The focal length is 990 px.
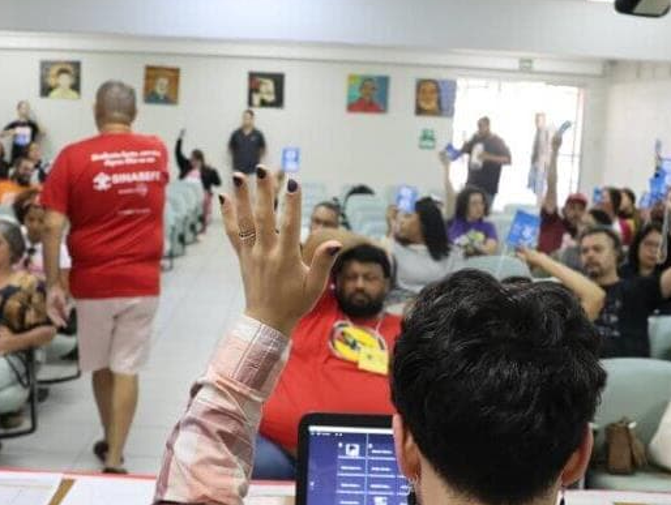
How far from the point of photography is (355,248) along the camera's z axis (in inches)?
123

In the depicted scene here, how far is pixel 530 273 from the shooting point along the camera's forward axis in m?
5.74

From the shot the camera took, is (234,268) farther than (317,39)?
Yes

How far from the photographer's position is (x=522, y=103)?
1650 centimetres

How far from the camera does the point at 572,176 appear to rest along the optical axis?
16511mm

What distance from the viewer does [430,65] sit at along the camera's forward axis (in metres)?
16.0

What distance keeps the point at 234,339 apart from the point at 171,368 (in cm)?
531

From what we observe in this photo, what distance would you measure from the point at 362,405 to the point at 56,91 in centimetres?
1437

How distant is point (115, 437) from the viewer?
4.26m

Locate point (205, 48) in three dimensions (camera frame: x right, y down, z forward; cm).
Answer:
(-208, -324, 1595)

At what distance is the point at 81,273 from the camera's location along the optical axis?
4.23 m

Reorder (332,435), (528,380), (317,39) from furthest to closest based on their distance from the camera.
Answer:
(317,39) > (332,435) > (528,380)

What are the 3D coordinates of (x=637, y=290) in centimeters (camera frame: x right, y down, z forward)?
(131, 17, 437)

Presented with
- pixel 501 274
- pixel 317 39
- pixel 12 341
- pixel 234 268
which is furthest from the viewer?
pixel 234 268

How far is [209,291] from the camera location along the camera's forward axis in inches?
366

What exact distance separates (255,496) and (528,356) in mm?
1404

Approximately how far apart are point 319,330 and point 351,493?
3.87 ft

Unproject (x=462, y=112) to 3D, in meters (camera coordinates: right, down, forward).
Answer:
(2.08, -2.28, 16.49)

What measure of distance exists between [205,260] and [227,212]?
34.3 feet

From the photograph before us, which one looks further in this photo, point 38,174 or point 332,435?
point 38,174

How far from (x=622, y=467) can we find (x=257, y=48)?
13571 mm

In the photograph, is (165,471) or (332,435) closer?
(165,471)

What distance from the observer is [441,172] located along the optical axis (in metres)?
16.4
